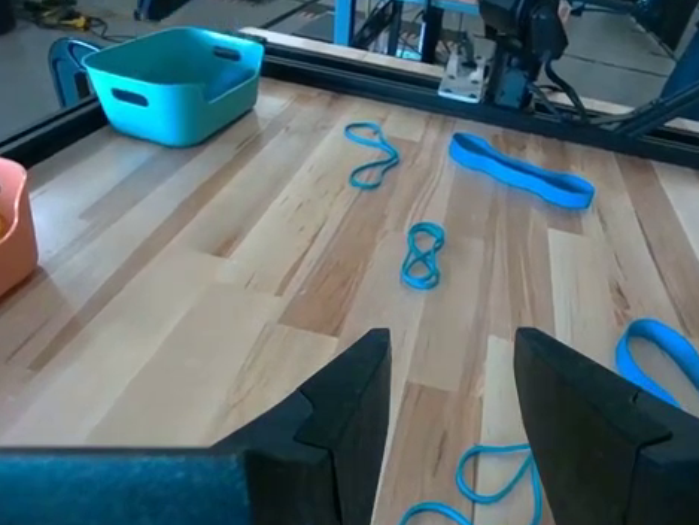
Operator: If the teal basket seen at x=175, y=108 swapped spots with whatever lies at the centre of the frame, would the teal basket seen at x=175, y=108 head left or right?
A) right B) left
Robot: A) right
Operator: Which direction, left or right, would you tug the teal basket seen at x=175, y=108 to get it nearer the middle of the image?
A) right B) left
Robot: A) right
